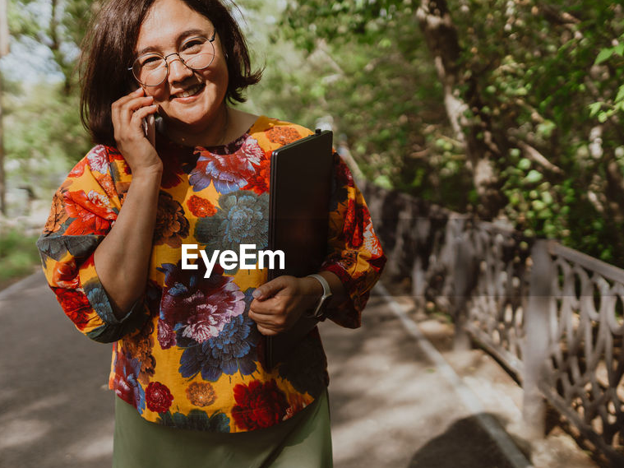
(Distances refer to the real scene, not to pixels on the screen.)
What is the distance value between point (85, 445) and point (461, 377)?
329 centimetres

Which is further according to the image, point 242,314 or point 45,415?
point 45,415

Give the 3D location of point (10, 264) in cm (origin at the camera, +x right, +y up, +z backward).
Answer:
(-534, -54, -1125)

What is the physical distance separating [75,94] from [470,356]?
627 inches

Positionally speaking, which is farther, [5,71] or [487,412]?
[5,71]

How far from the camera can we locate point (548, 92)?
19.4 feet

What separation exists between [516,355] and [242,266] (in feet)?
14.3

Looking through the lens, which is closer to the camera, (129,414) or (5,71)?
(129,414)

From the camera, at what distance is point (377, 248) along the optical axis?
76.8 inches

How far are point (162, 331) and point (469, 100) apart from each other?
659 cm

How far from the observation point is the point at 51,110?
21223mm

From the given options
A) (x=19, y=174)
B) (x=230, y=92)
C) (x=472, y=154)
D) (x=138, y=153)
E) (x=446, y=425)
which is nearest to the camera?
(x=138, y=153)

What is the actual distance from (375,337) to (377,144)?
6.11 metres

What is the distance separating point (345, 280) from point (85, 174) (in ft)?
2.51

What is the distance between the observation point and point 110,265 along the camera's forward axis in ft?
4.98

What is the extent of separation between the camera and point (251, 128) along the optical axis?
1.84 m

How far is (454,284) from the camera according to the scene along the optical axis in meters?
6.88

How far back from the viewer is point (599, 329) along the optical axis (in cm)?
403

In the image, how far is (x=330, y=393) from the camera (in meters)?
5.44

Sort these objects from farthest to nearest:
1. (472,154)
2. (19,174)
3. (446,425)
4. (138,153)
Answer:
1. (19,174)
2. (472,154)
3. (446,425)
4. (138,153)

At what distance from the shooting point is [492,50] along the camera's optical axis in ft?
25.5

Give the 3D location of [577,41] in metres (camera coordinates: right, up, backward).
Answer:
(2.19, 1.58, -5.30)

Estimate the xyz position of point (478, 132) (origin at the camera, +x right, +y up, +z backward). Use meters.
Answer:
(2.04, 1.24, -7.81)
